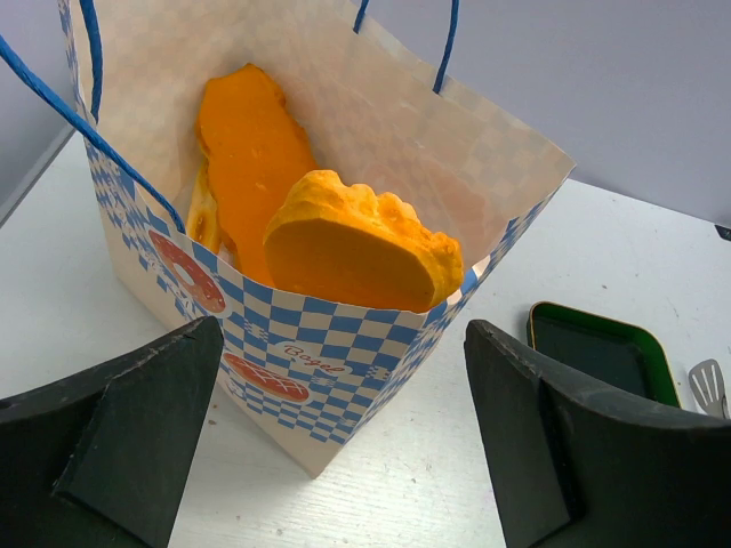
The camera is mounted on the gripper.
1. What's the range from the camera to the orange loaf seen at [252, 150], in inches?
Approx. 13.9in.
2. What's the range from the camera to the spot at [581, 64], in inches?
Approx. 23.3in.
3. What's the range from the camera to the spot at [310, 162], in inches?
Approx. 14.5in.
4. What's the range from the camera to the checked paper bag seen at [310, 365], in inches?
Approx. 8.1in.
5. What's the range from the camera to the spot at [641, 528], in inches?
Approx. 2.5in.
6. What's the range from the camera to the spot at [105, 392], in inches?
Approx. 3.2in.
